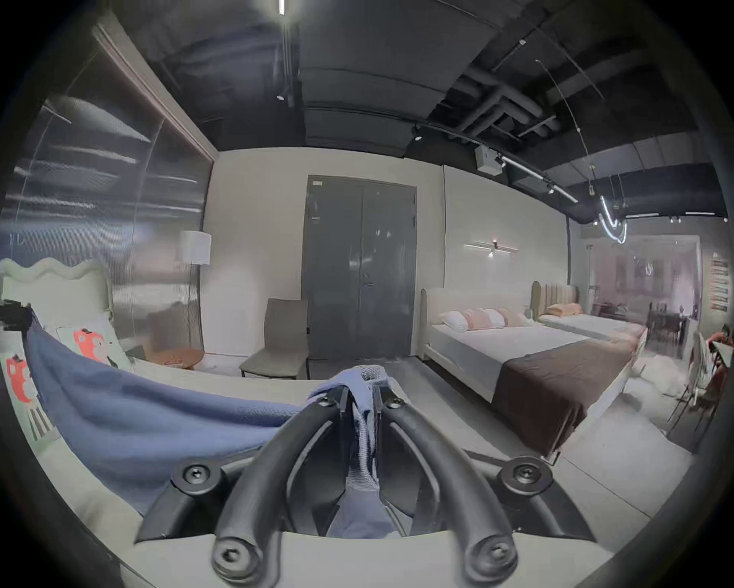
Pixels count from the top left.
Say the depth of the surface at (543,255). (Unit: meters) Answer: 3.32m.
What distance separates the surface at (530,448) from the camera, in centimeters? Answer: 92cm.
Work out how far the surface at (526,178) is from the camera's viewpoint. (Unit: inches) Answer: 109in.
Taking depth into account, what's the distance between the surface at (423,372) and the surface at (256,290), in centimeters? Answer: 220cm.
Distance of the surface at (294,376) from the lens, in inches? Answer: 51in.
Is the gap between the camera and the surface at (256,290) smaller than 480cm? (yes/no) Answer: Yes.
